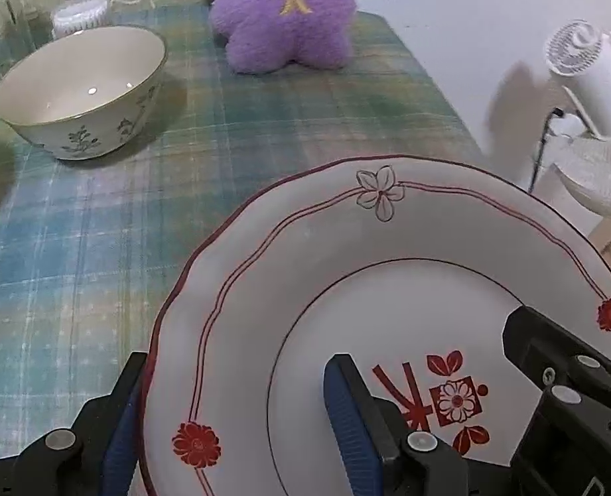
**What distance is the plate at (x=339, y=323) from the camera at?
A. 5.4in
B. 10.7in
C. 21.2in
D. 2.8in**
A. 5.4in

**Which of the counter at (x=22, y=270) and the spot at pixel (x=371, y=180) is at the front, depth-wise?
A. the spot at pixel (x=371, y=180)
B. the counter at (x=22, y=270)**
A. the spot at pixel (x=371, y=180)

**closer one? the spot at pixel (x=488, y=225) / the spot at pixel (x=215, y=142)
A. the spot at pixel (x=488, y=225)
B. the spot at pixel (x=215, y=142)**
A. the spot at pixel (x=488, y=225)

